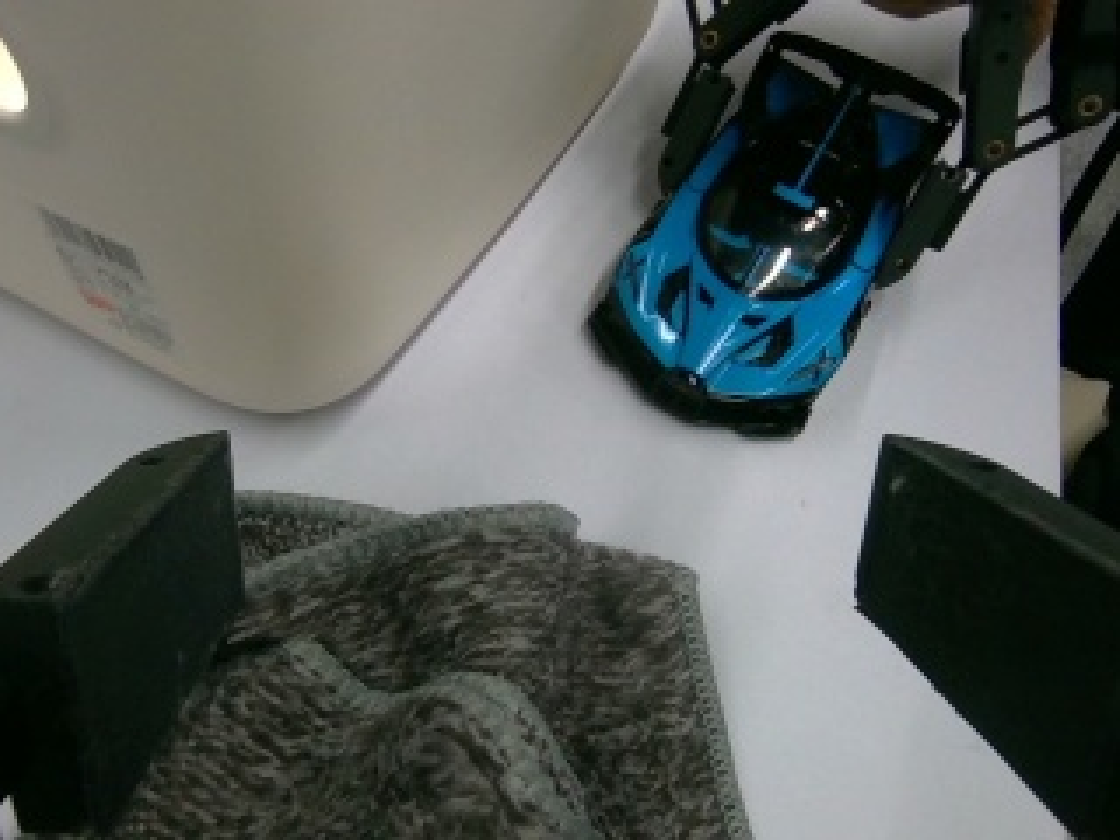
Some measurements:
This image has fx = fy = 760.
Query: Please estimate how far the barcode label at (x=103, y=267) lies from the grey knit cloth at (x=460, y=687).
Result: Around 11.4 centimetres.
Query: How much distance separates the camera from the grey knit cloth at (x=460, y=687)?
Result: Around 12.8 centimetres.
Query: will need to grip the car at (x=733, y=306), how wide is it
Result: Around 6.3 centimetres.
